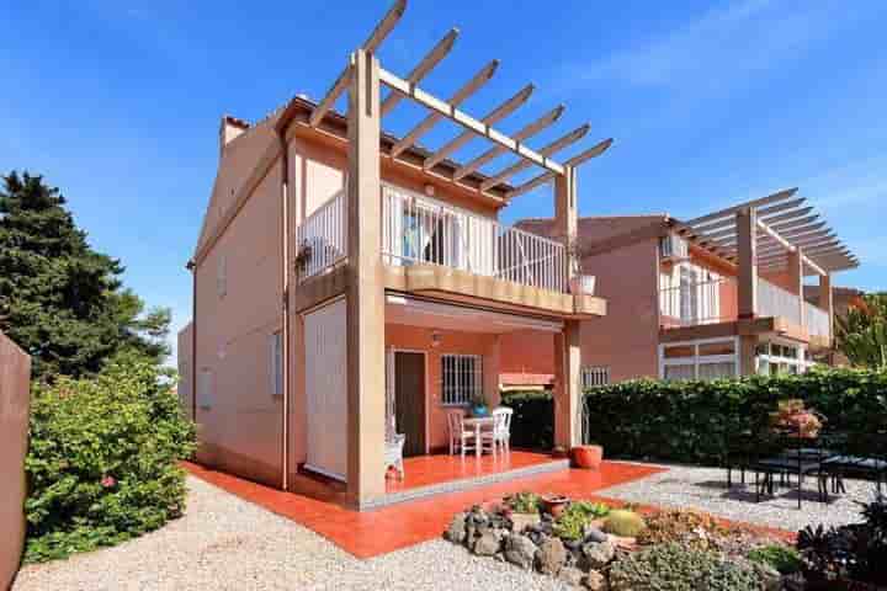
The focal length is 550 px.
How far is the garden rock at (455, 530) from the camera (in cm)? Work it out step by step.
Edge pixels: (465, 513), (450, 541)
Real size ≈ 35.9 cm
Apparent size = √((465 − 450)² + (541 − 513)²) = 32 px
Depth = focal length × real size / apparent size = 550 × 35.9 / 32 = 617.0 cm
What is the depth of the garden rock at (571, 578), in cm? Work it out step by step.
Edge pixels: (558, 573), (582, 585)
Real size ≈ 23.6 cm
Apparent size = √((582 − 558)² + (585 − 573)²) = 27 px
Depth = focal length × real size / apparent size = 550 × 23.6 / 27 = 480.7 cm
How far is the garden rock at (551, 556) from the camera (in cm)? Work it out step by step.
Edge pixels: (551, 537), (552, 575)
Real size ≈ 35.8 cm
Apparent size = √((552 − 551)² + (575 − 537)²) = 38 px
Depth = focal length × real size / apparent size = 550 × 35.8 / 38 = 518.2 cm
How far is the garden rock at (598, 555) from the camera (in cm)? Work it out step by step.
Edge pixels: (581, 555), (614, 555)
Real size ≈ 29.8 cm
Apparent size = 614 − 581 = 33 px
Depth = focal length × real size / apparent size = 550 × 29.8 / 33 = 496.7 cm
